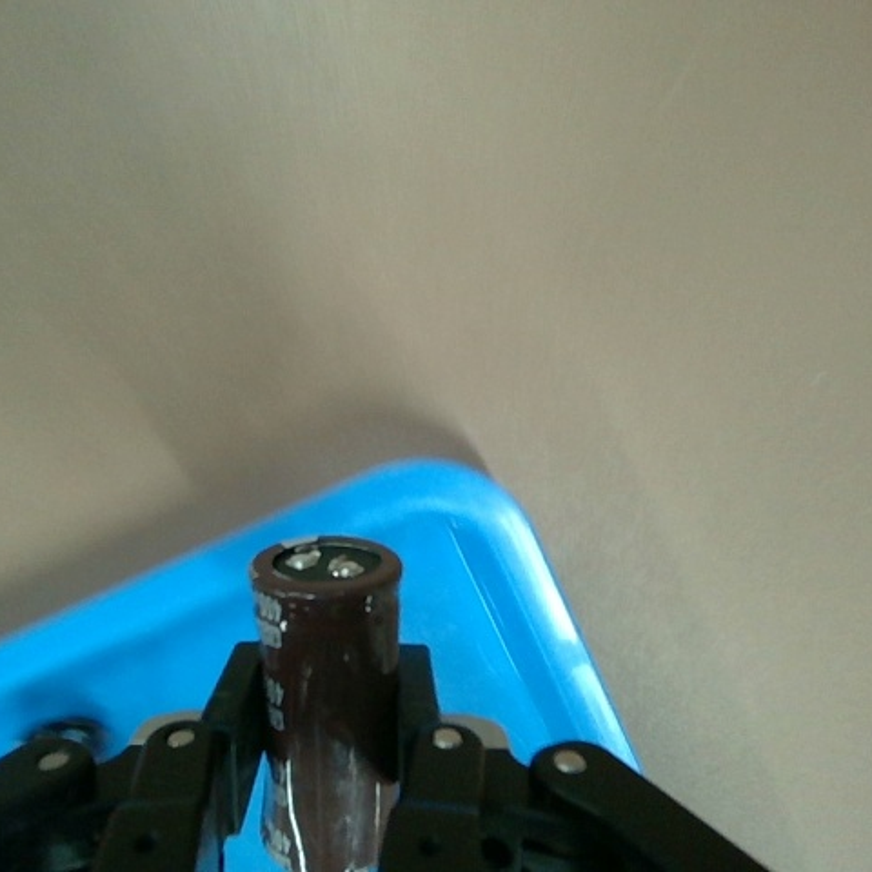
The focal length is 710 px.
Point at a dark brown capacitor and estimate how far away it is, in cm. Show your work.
Pixel: (326, 591)
Edges: (267, 703), (395, 703)
Size in pixels = 395 - 267 = 128 px
Actual size: about 2.4 cm
Distance from the camera = focal length * actual size / size in pixels = 710 * 2.4 / 128 = 13.3 cm
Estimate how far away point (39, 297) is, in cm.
23.1
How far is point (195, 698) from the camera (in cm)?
25.1
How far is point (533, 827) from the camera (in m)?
0.106
